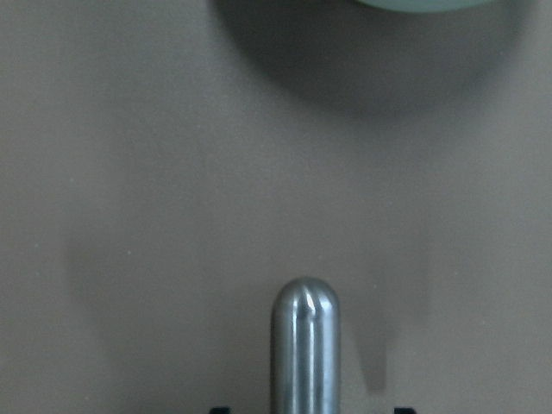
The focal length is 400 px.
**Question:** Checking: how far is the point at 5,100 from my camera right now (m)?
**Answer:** about 0.156 m

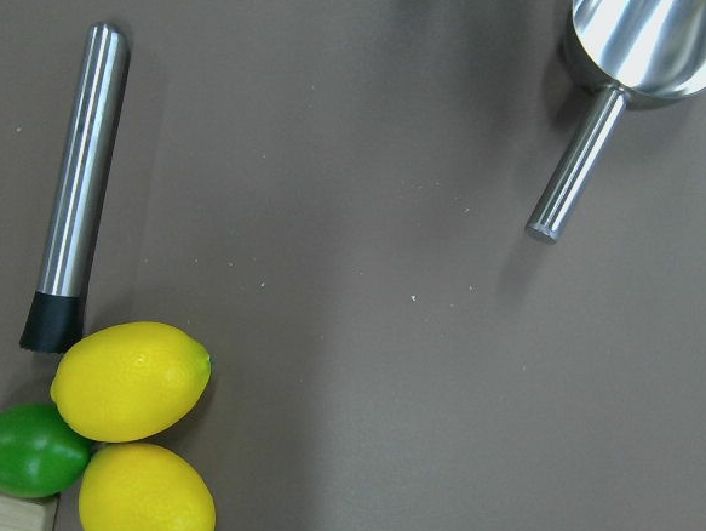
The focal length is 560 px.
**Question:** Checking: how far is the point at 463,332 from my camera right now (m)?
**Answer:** about 0.360 m

